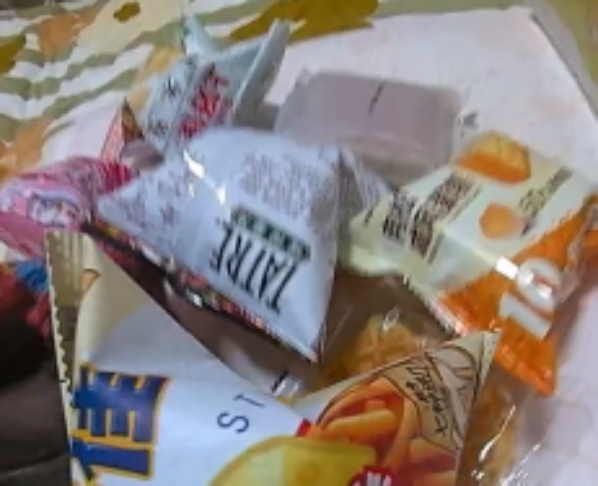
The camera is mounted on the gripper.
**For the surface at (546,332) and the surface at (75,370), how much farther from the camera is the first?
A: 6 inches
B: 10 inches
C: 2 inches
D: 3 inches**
D: 3 inches

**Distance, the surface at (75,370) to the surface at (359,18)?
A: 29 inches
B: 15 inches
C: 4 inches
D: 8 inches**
A: 29 inches

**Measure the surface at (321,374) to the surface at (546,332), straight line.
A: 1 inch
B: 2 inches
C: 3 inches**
C: 3 inches

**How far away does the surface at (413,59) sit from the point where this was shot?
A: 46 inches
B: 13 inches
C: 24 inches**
B: 13 inches

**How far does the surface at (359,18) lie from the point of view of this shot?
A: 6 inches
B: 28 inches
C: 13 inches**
B: 28 inches

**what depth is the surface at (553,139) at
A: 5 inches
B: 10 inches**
B: 10 inches

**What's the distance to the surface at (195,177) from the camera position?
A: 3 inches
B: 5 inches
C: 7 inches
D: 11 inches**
C: 7 inches

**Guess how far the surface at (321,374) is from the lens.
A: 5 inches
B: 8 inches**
B: 8 inches

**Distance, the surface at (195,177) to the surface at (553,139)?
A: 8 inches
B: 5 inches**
A: 8 inches

